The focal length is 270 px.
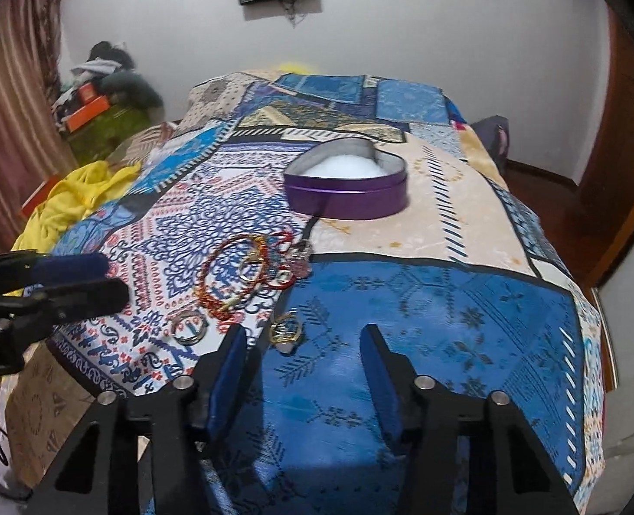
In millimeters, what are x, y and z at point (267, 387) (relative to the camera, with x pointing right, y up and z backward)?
(-22, -60, -112)

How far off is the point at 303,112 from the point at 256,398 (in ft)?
1.243

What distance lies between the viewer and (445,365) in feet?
0.347

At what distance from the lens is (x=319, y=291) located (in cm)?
15.3

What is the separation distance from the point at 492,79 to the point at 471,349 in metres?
1.650

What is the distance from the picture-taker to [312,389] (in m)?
0.110

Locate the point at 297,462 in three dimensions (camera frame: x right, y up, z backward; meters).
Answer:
(-0.006, -0.081, -0.083)

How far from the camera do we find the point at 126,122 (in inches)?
47.23

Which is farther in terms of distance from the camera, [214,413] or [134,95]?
[134,95]

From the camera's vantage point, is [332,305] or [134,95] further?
[134,95]

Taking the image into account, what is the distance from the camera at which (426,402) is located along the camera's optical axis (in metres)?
0.067

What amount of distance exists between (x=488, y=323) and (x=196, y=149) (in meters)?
0.376

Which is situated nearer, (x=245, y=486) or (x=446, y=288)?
(x=245, y=486)

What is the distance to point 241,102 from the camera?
1.769ft

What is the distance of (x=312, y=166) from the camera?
9.37 inches

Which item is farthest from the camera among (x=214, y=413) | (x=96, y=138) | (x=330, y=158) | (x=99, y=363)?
(x=96, y=138)

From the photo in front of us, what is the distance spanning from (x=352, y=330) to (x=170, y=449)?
0.330ft

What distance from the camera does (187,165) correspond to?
28.8 cm

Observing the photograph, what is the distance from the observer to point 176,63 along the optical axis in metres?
1.153

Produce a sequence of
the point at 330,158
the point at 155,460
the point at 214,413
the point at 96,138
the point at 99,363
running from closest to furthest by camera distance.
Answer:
the point at 155,460 → the point at 214,413 → the point at 99,363 → the point at 330,158 → the point at 96,138

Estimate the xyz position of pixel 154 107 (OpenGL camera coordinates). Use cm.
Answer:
(-106.0, 102.1, -134.0)

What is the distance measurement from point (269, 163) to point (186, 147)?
0.143 meters

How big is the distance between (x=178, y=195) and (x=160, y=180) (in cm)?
3.7
